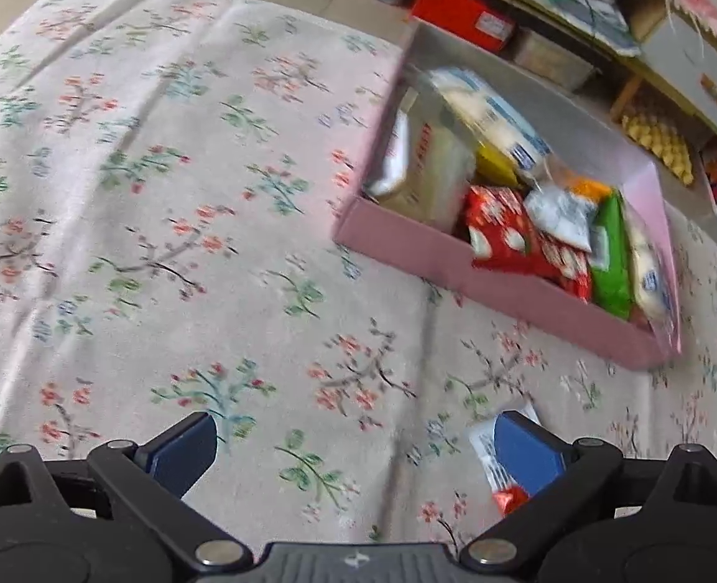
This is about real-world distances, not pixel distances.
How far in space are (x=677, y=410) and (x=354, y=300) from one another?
0.274m

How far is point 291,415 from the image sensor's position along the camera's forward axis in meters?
0.210

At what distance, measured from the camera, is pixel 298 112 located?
0.943 ft

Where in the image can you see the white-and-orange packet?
(486, 449)

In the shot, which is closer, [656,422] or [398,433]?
[398,433]

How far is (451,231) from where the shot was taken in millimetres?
243

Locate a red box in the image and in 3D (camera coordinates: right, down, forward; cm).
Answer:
(461, 13), at (23.0, -62.0, 88.2)

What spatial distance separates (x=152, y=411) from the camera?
191 millimetres

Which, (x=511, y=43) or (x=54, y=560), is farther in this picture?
(x=511, y=43)

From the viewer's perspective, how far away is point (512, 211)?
0.786ft

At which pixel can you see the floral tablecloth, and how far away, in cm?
(110,197), 22.5 cm

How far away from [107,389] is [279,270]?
4.17 inches

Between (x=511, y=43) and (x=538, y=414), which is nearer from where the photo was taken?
(x=538, y=414)

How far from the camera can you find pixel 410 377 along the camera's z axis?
0.236 m

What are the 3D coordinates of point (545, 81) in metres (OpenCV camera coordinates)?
(0.457, -0.516, 0.986)

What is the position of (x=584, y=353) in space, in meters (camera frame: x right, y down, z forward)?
(0.152, 0.041, 0.284)

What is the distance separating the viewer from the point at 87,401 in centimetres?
18.3

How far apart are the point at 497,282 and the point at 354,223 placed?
86mm

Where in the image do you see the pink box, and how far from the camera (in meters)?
(495, 290), 0.256 meters

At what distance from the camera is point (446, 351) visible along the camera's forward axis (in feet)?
0.824

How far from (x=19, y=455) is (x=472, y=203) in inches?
9.33
